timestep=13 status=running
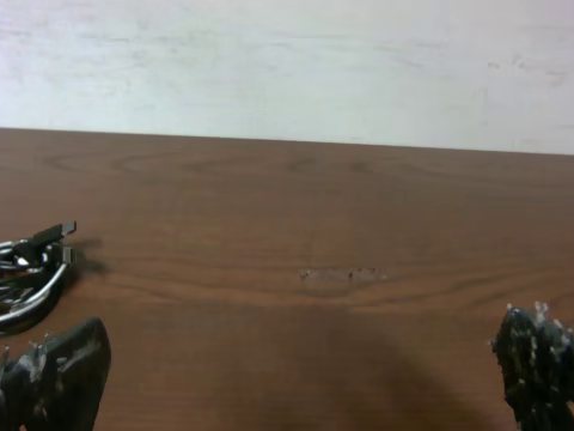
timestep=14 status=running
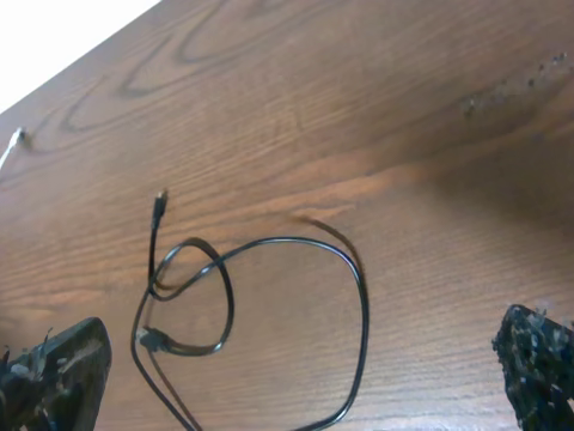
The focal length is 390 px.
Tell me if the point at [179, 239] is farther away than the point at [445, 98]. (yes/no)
yes
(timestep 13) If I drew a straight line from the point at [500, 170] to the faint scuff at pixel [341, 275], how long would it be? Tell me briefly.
roughly 0.346 metres
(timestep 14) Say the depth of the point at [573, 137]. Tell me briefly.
Around 0.248 metres.
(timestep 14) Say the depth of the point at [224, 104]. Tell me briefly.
About 0.399 metres.
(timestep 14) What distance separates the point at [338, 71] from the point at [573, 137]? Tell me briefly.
Somewhere around 0.187 metres.
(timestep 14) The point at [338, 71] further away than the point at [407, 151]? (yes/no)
yes
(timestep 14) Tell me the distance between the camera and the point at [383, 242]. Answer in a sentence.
It's about 0.290 metres away.
